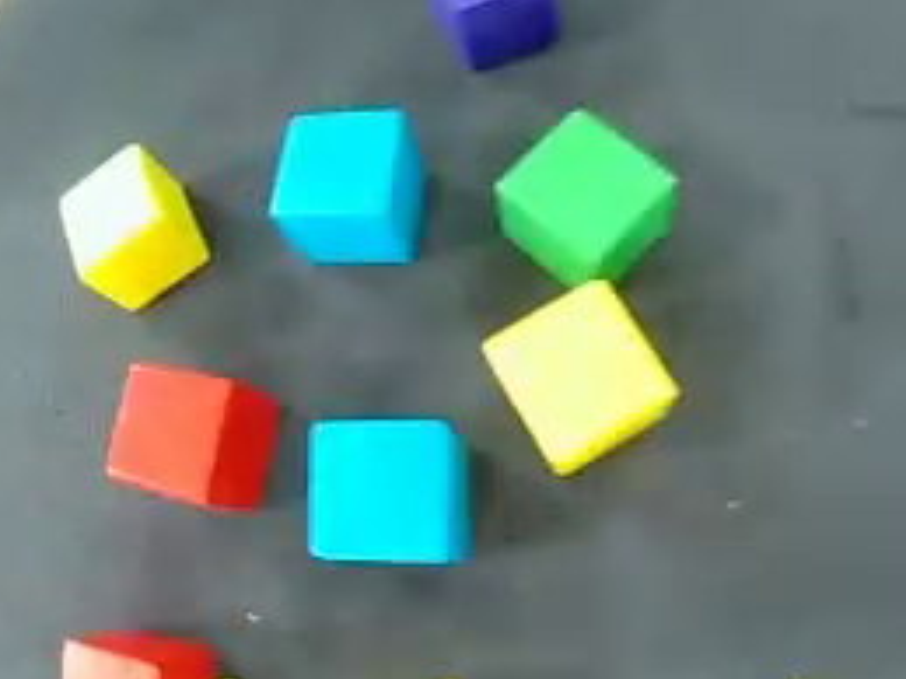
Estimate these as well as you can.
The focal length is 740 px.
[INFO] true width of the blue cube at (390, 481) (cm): 3.4
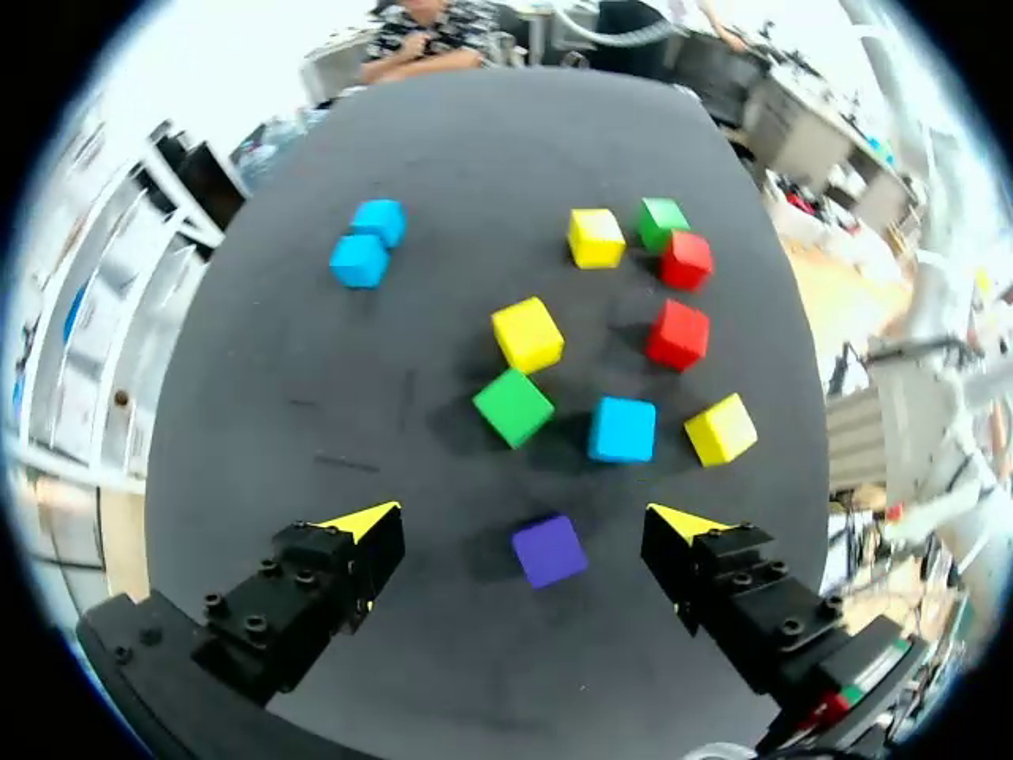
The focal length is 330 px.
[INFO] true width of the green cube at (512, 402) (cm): 3.4
